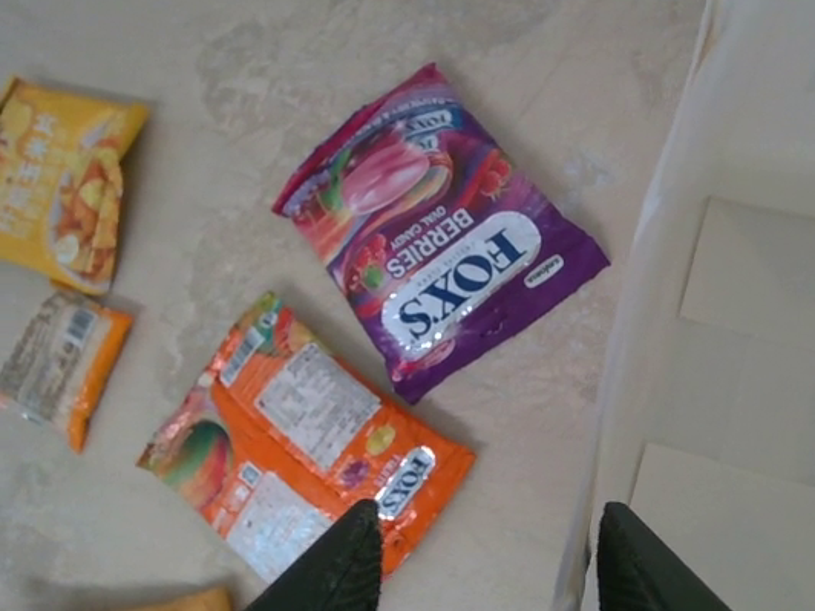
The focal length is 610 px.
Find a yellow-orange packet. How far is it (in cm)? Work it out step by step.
Location: (66, 141)
Edge pixels: (38, 269), (76, 96)
Apparent span = √((76 - 38)² + (269 - 96)²) = 177 px
True span ≈ 12.6 cm
Depth = focal length · true span / apparent span = 610 · 12.6 / 177 = 43.4 cm
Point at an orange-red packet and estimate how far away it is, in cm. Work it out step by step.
Location: (281, 438)
Edge pixels: (198, 379), (411, 550)
Apparent span = √((411 - 198)² + (550 - 379)²) = 273 px
True span ≈ 16.4 cm
Depth = focal length · true span / apparent span = 610 · 16.4 / 273 = 36.6 cm
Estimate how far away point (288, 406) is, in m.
0.337
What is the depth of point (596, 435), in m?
0.320
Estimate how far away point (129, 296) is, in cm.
41.0
